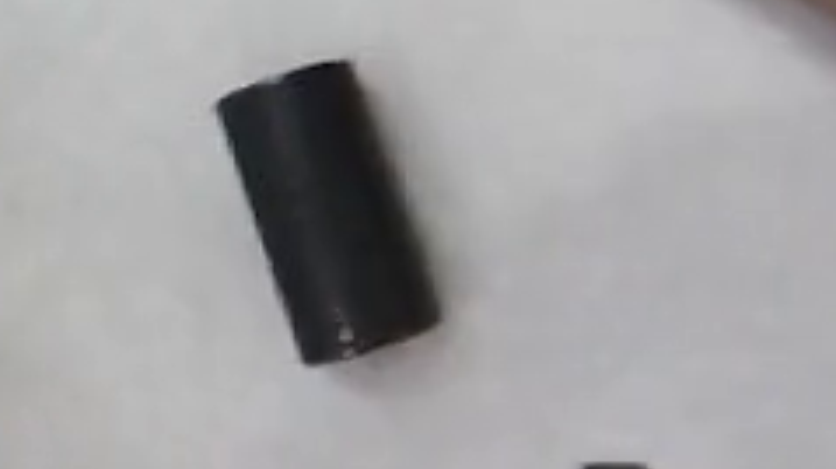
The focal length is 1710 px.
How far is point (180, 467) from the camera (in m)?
0.205
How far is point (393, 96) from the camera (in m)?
0.203
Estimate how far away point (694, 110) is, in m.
0.198
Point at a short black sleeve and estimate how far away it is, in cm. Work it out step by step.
Position in the image: (327, 211)
Opposite edges: (285, 76), (377, 348)
Span in the image = √((377 − 285)² + (348 − 76)²) = 287 px
Physical span ≈ 3.3 cm
Distance = focal length × physical span / span in the image = 1710 × 3.3 / 287 = 19.7 cm
